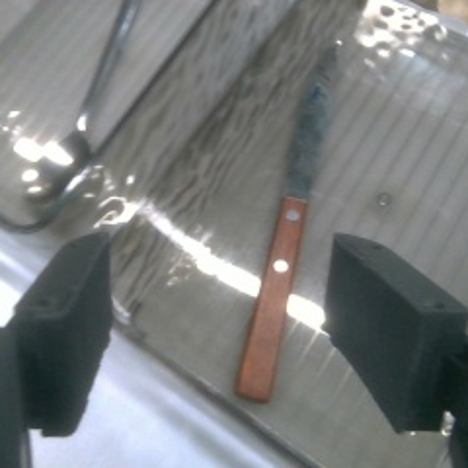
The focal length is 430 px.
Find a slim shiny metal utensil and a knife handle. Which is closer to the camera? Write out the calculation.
Slim shiny metal utensil: at (61, 156), depth ≈ 22.9 cm
Knife handle: at (262, 344), depth ≈ 19.2 cm
Comparison: 19.2 < 22.9
Answer: knife handle
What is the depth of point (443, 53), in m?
0.248
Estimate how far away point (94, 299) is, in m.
0.085
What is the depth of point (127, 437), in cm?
19.3
